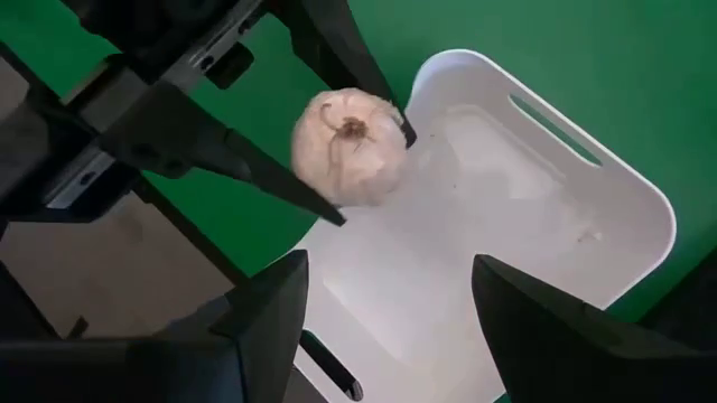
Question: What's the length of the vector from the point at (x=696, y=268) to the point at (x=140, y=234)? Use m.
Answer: 1.73 meters

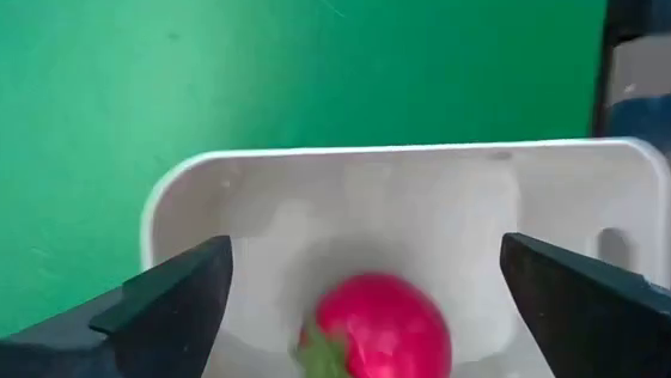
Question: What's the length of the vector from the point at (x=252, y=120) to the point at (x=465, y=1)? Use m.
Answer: 0.14 meters

